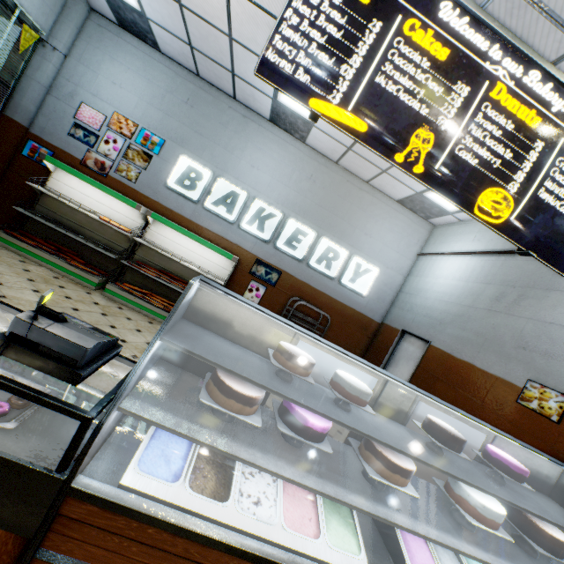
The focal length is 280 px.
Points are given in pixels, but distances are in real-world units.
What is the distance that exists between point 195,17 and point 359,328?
6.87 meters

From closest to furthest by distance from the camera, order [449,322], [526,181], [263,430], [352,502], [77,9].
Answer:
[352,502]
[263,430]
[526,181]
[449,322]
[77,9]

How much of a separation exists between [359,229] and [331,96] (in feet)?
15.1

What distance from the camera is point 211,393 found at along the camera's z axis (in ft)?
5.94

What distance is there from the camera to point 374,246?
699 centimetres

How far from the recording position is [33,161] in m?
5.91

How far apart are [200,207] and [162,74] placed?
289 cm

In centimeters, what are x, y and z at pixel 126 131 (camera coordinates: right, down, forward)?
(-335, -323, 607)

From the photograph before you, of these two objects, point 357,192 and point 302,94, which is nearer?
point 302,94

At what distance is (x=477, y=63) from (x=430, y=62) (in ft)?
1.52

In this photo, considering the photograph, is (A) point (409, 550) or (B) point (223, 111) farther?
(B) point (223, 111)

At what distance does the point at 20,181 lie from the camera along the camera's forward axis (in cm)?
591

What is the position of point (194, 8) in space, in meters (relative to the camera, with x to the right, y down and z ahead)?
(-1.35, -4.20, 4.33)

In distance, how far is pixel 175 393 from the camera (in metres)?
1.89

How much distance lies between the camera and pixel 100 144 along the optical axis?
602cm

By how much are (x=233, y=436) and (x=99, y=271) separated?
560 cm

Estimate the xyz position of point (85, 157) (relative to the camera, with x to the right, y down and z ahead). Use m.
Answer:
(-4.18, -2.66, 6.01)

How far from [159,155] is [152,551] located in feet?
21.7

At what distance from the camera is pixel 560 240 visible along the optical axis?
9.73ft

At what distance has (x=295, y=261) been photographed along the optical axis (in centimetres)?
677

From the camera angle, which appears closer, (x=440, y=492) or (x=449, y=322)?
(x=440, y=492)

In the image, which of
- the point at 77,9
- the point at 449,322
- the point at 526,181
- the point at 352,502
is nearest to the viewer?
the point at 352,502

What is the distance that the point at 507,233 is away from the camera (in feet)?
9.72
